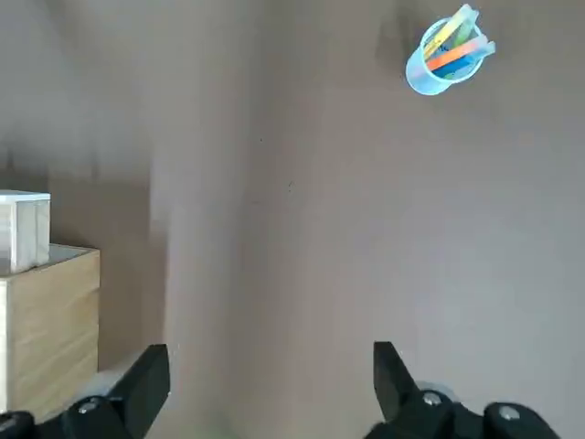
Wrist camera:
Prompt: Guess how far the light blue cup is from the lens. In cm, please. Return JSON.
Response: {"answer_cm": 55.1}

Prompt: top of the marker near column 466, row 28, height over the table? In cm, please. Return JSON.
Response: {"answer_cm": 11.3}

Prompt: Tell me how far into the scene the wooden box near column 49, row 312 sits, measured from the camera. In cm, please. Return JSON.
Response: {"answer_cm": 55.3}

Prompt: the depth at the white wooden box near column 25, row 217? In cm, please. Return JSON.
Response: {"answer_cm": 50.8}

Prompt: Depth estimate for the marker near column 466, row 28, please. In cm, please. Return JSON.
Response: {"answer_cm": 48.9}

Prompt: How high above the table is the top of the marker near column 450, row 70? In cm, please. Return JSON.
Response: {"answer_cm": 11.2}

